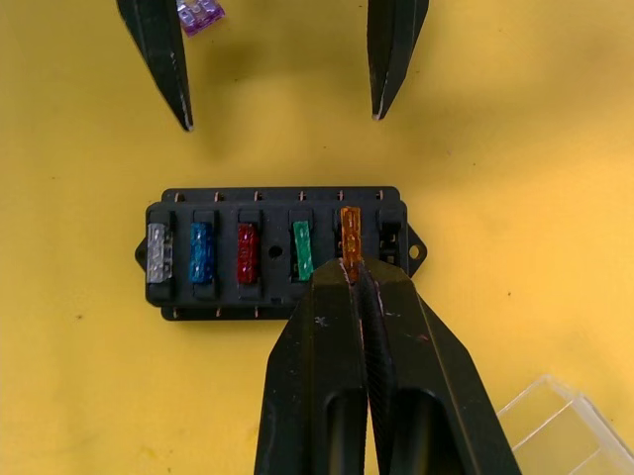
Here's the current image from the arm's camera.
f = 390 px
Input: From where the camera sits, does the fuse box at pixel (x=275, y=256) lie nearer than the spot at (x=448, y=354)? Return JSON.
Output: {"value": false}
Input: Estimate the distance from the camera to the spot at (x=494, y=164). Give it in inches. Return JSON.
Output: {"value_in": 6.5}
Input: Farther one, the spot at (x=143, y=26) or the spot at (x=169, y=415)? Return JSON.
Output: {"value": "spot at (x=169, y=415)"}
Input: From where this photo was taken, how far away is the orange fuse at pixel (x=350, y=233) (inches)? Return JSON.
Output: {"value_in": 4.6}
